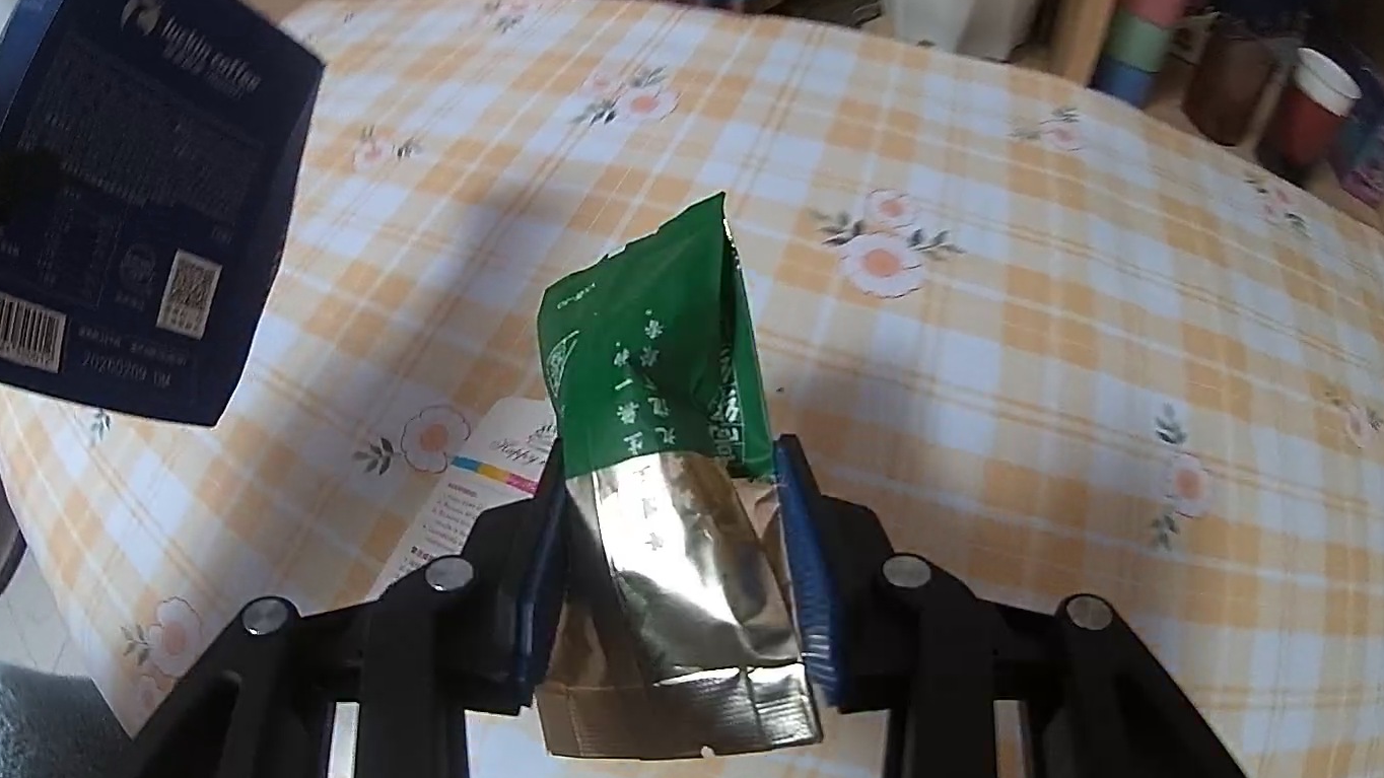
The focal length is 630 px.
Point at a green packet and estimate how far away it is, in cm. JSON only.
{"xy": [649, 355], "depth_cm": 11.2}
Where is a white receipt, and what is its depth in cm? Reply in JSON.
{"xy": [502, 456], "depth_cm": 23.2}
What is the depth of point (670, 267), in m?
0.123
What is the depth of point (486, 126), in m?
0.366
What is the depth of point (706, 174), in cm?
32.0
